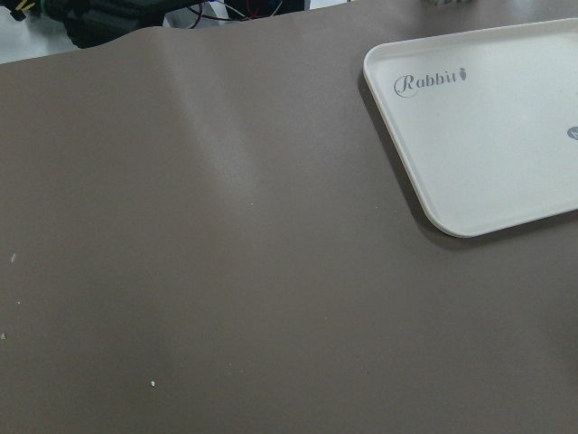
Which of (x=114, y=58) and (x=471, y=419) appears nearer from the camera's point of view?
(x=471, y=419)

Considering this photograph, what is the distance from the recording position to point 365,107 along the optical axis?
1.370 feet

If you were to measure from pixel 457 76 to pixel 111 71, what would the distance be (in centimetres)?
35.1

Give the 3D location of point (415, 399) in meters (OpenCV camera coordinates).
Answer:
(0.094, 0.133, 0.312)

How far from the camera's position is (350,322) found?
0.33m

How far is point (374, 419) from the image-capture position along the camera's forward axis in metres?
0.30

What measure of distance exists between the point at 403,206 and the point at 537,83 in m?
0.23

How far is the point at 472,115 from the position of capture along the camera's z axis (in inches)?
16.70

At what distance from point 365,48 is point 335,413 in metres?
0.36

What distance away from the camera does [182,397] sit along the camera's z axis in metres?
0.30

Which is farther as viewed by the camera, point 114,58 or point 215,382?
point 114,58

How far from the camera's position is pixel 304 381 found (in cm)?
30.9

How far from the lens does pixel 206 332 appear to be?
31.6cm

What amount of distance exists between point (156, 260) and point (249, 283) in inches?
3.00

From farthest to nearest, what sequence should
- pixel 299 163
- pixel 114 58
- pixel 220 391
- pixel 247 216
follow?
pixel 114 58 → pixel 299 163 → pixel 247 216 → pixel 220 391

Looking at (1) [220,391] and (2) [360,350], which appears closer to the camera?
(1) [220,391]

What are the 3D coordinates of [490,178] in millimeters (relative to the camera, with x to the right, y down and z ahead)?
(190, -39, 396)

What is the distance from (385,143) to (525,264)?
16.4 cm

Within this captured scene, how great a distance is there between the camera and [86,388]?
0.29 metres

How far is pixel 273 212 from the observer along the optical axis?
0.36m

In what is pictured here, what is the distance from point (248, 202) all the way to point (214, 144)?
6.6 cm

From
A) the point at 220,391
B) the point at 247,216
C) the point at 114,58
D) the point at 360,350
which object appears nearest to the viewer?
the point at 220,391

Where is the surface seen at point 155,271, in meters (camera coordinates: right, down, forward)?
(-0.105, 0.041, 0.331)
